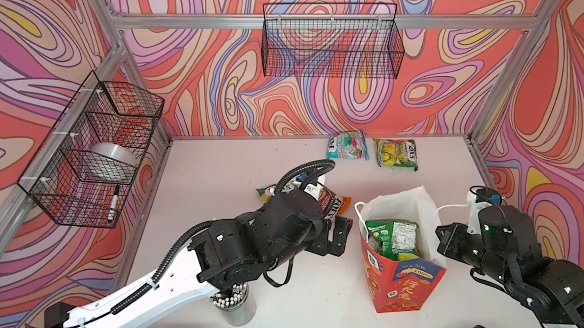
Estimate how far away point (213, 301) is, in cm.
67.6
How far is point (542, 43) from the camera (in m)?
0.93
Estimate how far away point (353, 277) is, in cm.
89.3
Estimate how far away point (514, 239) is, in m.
0.47
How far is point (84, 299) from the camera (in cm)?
80.8
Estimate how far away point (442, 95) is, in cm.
115.6
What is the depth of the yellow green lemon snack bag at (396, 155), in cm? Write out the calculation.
Physical size ≈ 14.5 cm
Endpoints: (376, 155), (417, 155)
Size in pixels = 417 - 376 = 41 px
Focal length ≈ 320 px
Depth = focal length · physical size / size in pixels = 320 · 14.5 / 41 = 113.2 cm
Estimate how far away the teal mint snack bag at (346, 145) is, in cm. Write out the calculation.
Physical size ≈ 15.4 cm
Endpoints: (325, 145), (367, 145)
Size in pixels = 367 - 325 = 42 px
Depth = focal length · physical size / size in pixels = 320 · 15.4 / 42 = 117.3 cm
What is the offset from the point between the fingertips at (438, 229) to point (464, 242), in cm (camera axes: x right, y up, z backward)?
0.2, -0.4, 11.0
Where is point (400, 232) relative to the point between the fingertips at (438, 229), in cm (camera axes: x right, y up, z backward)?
-5.2, -2.9, -10.1
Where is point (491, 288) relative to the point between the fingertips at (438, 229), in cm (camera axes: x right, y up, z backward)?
1.7, -6.5, 17.1
